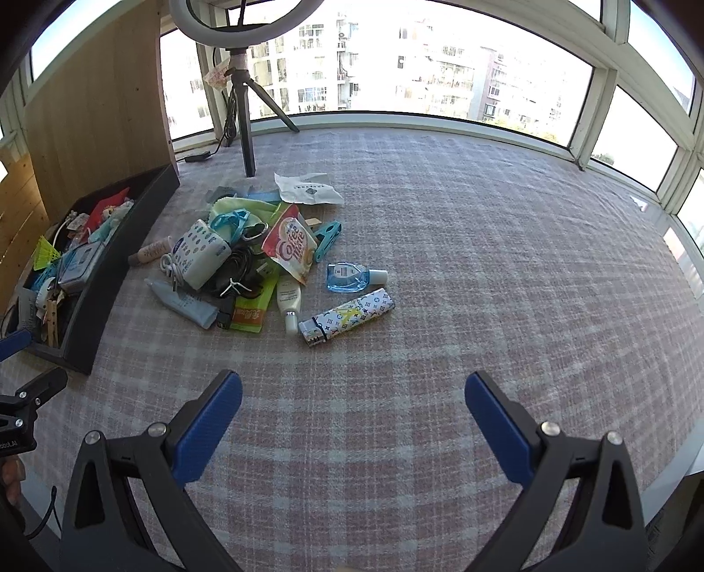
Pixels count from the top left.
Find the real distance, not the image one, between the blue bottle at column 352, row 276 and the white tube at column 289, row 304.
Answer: Straight line: 6.1 cm.
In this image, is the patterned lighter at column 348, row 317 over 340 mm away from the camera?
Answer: No
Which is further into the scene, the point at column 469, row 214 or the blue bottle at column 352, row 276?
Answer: Farther: the point at column 469, row 214
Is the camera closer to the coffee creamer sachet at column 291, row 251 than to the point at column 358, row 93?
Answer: Yes
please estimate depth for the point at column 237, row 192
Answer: Approximately 33.2 cm.
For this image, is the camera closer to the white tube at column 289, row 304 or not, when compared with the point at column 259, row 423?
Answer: No
